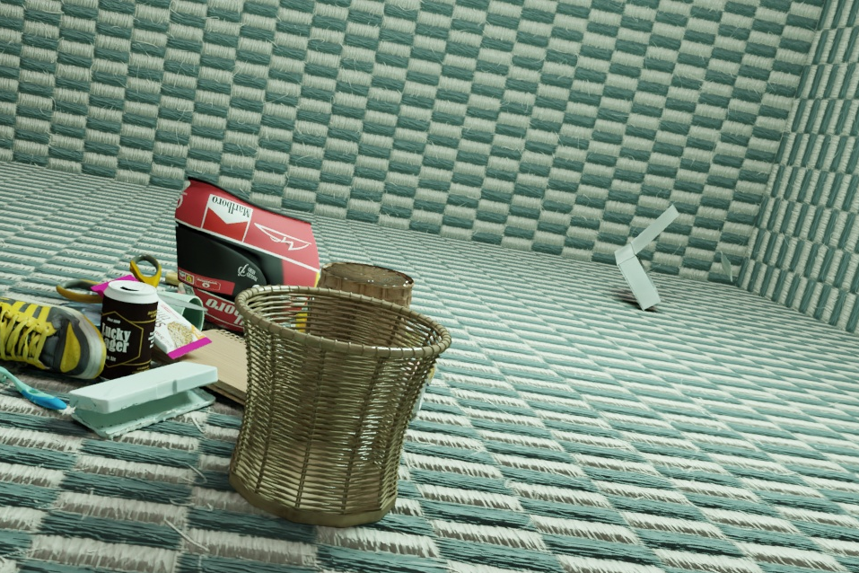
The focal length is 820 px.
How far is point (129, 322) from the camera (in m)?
1.055
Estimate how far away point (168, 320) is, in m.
1.158
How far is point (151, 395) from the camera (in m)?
0.975
